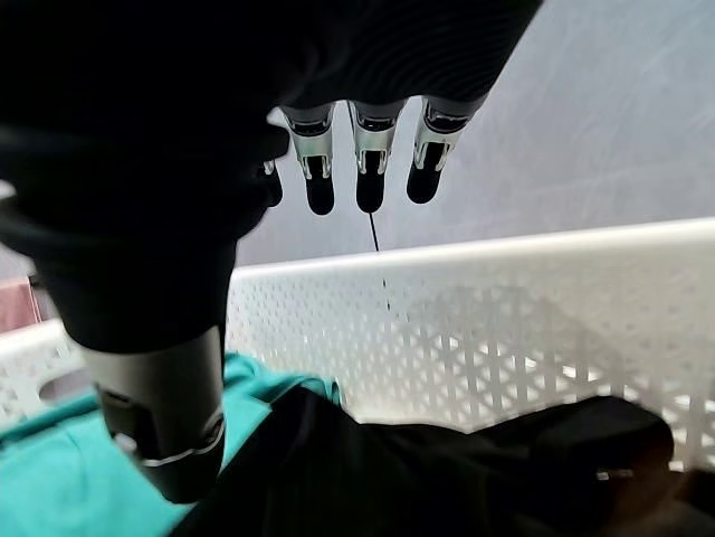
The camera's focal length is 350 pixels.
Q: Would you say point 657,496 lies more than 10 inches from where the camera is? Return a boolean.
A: false
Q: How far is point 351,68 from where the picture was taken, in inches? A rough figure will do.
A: 3 inches from the camera.
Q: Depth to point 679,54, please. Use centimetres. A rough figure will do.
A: Point 679,54 sits about 25 centimetres away.
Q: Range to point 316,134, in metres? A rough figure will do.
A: Its depth is about 0.14 metres.
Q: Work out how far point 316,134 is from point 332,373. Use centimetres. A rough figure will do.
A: 20 centimetres or so.
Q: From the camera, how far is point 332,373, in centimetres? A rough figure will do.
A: I'd say 29 centimetres.
